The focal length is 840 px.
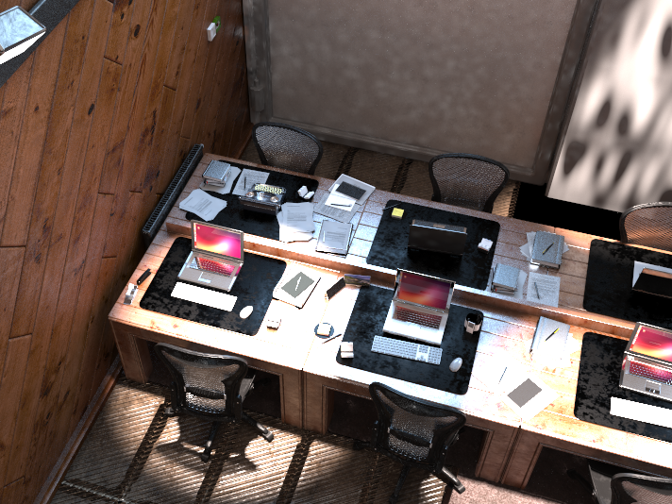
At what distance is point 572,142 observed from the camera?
6.78m

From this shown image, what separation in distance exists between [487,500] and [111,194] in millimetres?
3178

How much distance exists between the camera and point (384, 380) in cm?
523

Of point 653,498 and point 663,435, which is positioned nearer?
point 653,498

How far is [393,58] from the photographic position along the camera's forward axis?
7.08 m

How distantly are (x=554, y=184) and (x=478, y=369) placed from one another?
2440 mm

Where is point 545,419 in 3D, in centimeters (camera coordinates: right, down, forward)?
(126, 101, 508)

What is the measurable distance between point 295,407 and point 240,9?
3394 mm

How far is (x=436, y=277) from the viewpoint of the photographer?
19.1ft

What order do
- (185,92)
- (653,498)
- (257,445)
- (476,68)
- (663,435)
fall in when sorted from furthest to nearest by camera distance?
(476,68) → (185,92) → (257,445) → (663,435) → (653,498)

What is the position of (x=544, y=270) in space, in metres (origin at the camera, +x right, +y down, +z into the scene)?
(1.44, 0.13, 5.88)

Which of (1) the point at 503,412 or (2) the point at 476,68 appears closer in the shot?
(1) the point at 503,412

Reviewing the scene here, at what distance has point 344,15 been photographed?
691cm

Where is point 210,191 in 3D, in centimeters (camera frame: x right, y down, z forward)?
(-96, -46, 633)

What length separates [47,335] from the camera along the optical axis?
16.4 ft

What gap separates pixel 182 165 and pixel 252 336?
169cm

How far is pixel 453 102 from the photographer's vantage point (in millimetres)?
7230

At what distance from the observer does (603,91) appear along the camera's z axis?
20.9ft

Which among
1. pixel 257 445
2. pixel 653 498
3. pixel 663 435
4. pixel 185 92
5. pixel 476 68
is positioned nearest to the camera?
pixel 653 498

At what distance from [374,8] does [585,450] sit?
3.79m

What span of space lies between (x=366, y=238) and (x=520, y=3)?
2.15 m

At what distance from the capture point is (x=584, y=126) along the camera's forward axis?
6638mm
